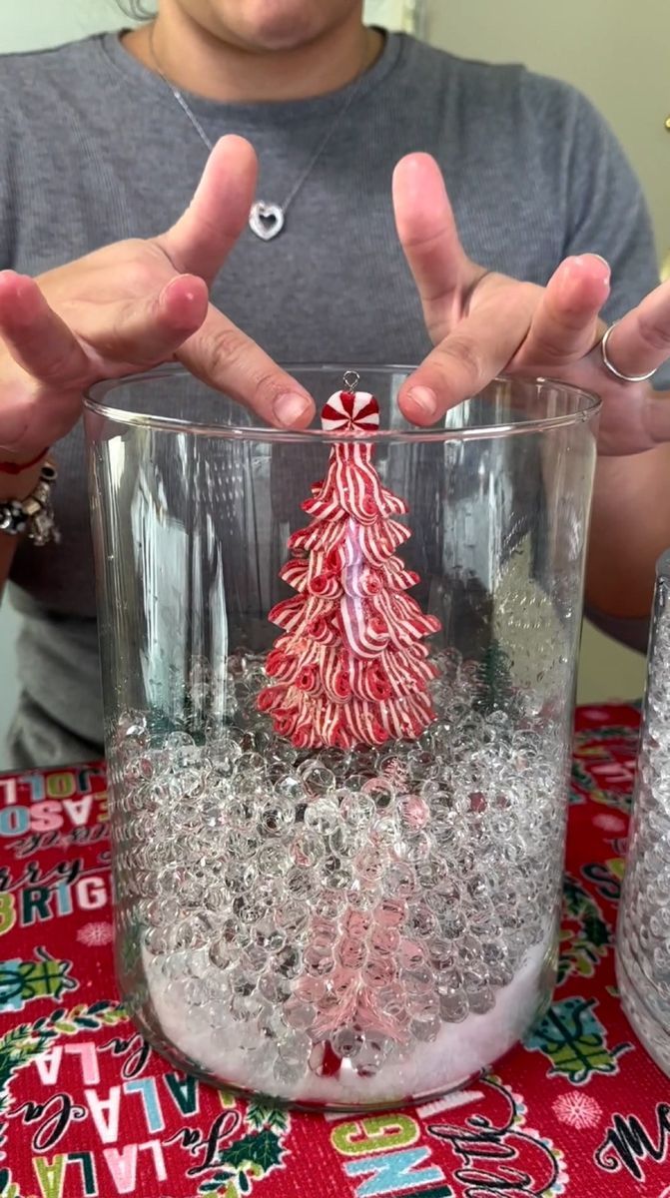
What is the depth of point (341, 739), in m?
0.35
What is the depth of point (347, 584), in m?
0.35
